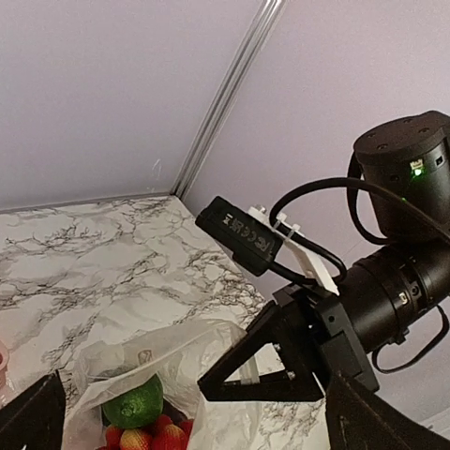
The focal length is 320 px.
If grasping right here misses the green lime, should the retry be further to the left or right in the camera view? -> left
Which of the image's two halves, right or left, should you print if you want the green lime out of the print? -> right
